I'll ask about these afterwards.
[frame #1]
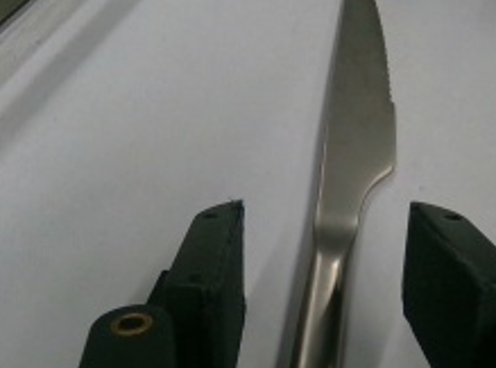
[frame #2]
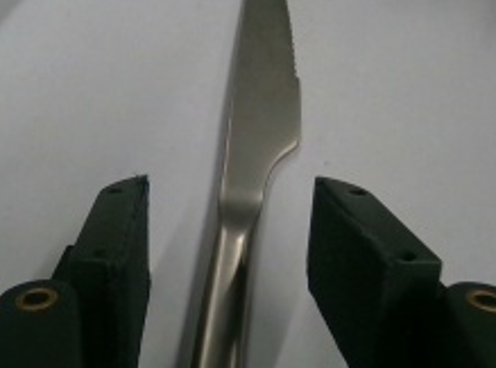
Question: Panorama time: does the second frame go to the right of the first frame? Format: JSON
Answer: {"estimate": "yes"}

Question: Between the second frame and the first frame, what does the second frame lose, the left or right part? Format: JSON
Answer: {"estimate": "left"}

